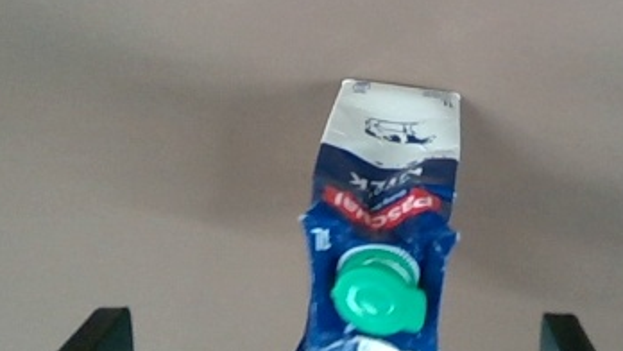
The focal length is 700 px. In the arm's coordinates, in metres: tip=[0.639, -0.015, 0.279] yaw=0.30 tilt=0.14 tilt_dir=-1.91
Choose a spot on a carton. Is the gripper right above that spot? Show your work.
Carton: at (380, 185)
Spot straight below the gripper: (404, 72)
Error right in the picture ~ -0.004 m
Error up in the picture ~ -0.019 m
Picture right, in the arm's axes = (cos(yaw), sin(yaw)) = (cos(0.30), sin(0.30)) = (0.955, 0.296)
Picture up, in the arm's axes = (-sin(yaw), cos(yaw)) = (-0.296, 0.955)
Move = error right * picture right + error up * picture up = -0.004 * (0.955, 0.296) + (-0.019) * (-0.296, 0.955) = (0.002, -0.019) m
Target = tip + move = (0.639, -0.015) + (0.002, -0.019) = (0.641, -0.034) m
Distance to move = sqrt(0.002**2 + (-0.019)**2) = 0.019 m
Lined up (within 0.02 m)? 0.019 < 0.02, so yes
